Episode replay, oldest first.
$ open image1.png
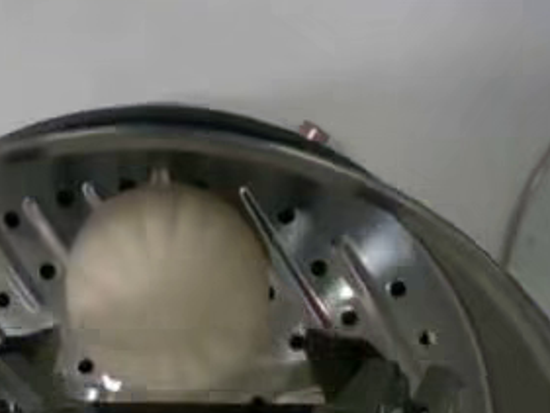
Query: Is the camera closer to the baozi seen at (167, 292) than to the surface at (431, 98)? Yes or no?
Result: Yes
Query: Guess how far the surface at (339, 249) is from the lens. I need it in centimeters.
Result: 26.2
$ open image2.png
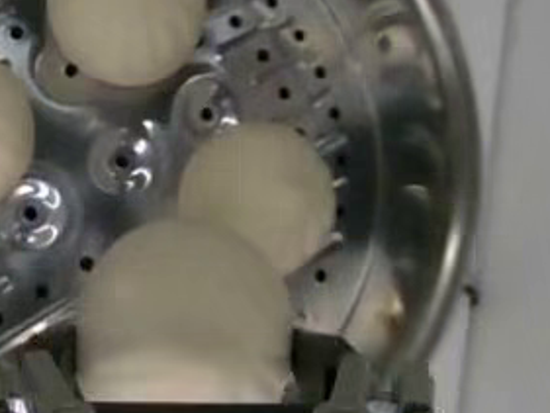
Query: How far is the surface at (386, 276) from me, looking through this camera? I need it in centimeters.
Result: 31.9
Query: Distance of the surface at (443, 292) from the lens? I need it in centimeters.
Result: 28.5
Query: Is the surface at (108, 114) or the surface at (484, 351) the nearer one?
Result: surface at (108, 114)
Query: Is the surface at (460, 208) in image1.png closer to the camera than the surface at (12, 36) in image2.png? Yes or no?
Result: No
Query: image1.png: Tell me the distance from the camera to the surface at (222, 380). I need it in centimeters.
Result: 22.3
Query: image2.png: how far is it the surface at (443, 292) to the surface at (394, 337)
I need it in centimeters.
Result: 2.8
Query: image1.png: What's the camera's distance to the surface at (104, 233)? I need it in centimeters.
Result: 21.6
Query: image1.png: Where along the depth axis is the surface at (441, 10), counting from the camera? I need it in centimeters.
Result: 40.1
